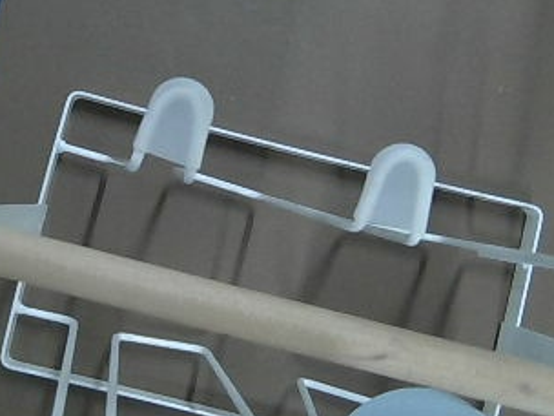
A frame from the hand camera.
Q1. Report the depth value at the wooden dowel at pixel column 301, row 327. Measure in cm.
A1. 23.1

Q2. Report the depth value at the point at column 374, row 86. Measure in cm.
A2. 41.3

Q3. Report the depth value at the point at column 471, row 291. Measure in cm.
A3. 41.7

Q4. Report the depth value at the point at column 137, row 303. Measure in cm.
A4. 22.7

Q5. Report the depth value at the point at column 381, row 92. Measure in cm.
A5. 41.4

